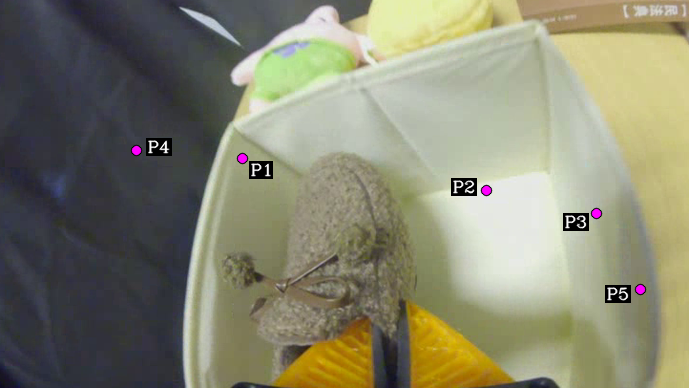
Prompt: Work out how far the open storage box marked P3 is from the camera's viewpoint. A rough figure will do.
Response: The depth is 10 centimeters.

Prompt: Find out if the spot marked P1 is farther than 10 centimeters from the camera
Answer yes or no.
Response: Yes

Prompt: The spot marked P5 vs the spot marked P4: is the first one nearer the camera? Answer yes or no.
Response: Yes

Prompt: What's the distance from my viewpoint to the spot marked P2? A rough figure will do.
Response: Its depth is about 24 centimeters.

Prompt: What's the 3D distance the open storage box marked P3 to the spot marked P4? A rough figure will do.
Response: I get 73 centimeters.

